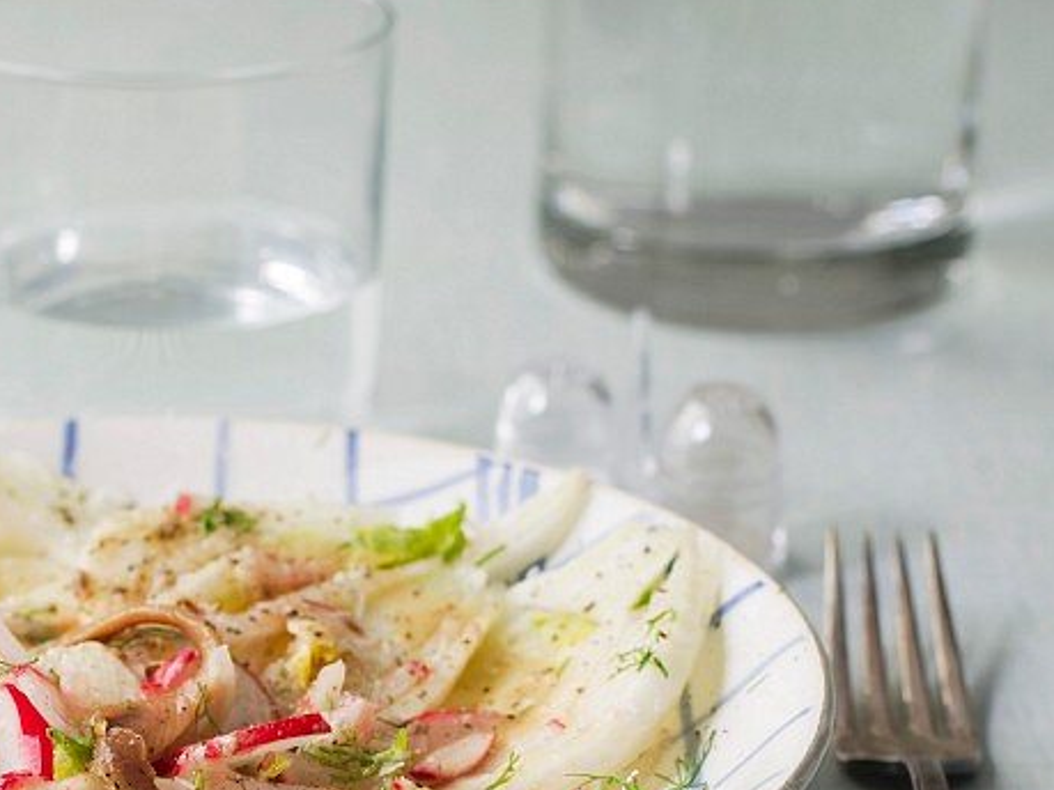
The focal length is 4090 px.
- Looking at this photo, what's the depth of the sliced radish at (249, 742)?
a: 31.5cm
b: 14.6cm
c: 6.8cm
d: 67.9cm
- d
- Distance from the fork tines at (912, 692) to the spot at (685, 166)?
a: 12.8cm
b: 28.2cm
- b
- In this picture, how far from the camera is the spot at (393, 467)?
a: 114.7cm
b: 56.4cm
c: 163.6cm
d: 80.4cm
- d
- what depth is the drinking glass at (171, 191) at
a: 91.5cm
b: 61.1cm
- a
